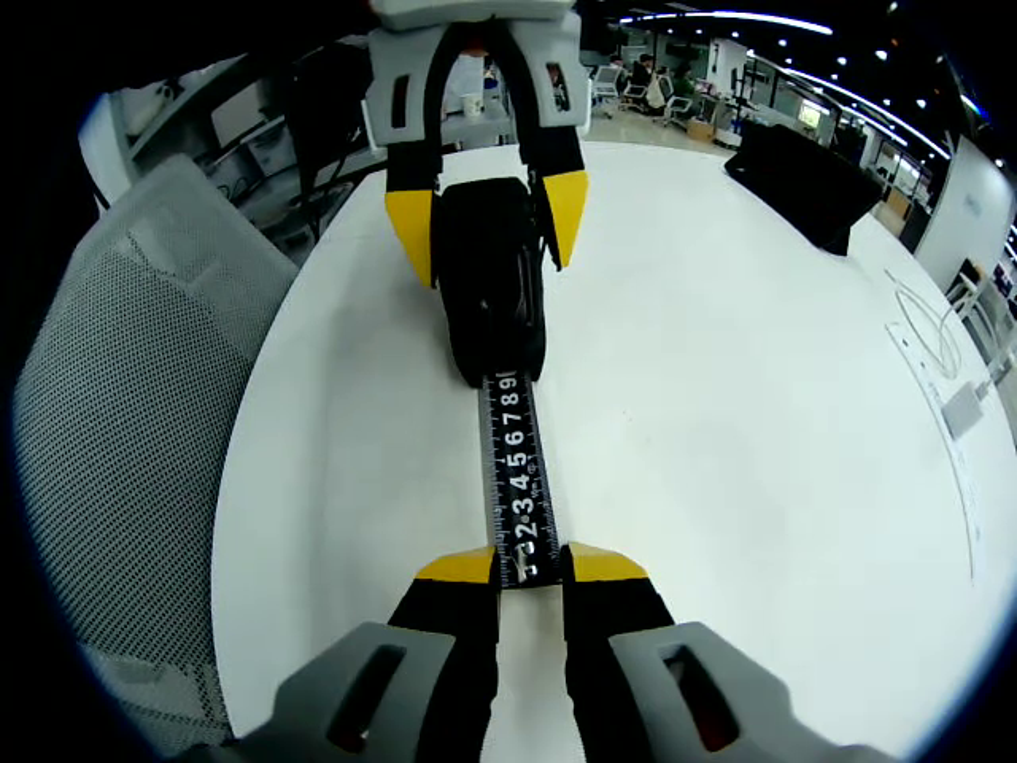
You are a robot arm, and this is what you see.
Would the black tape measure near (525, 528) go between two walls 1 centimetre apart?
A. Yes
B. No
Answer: B
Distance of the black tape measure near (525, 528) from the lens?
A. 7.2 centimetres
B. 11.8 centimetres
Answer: B
